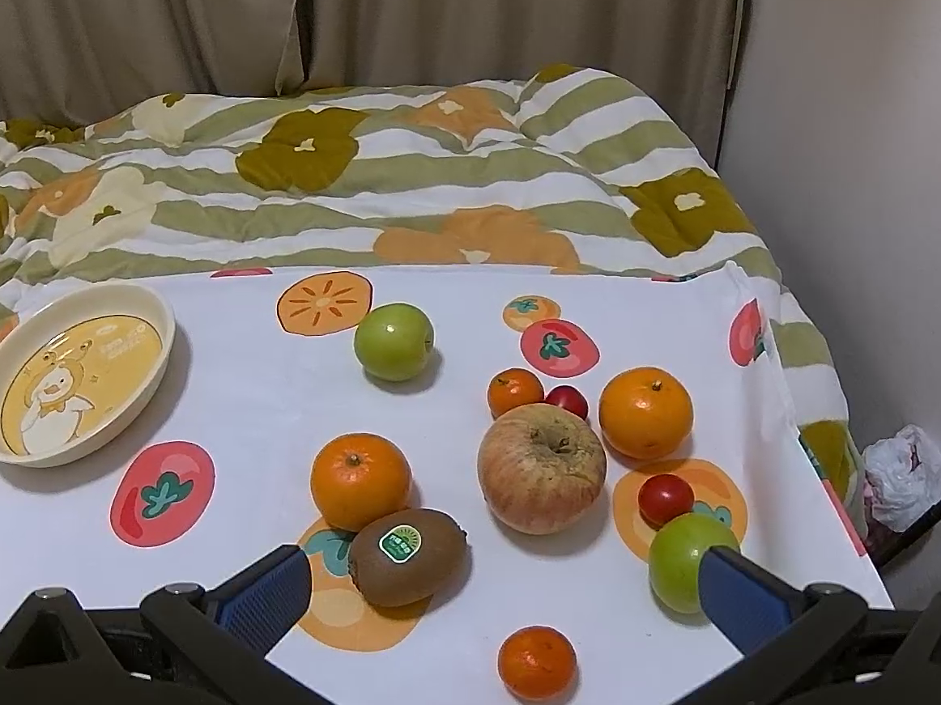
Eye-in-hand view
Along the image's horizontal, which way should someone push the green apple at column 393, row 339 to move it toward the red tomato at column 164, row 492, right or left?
Left.
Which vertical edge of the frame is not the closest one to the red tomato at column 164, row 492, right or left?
Right.
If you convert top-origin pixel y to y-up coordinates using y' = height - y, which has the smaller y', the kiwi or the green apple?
The kiwi.
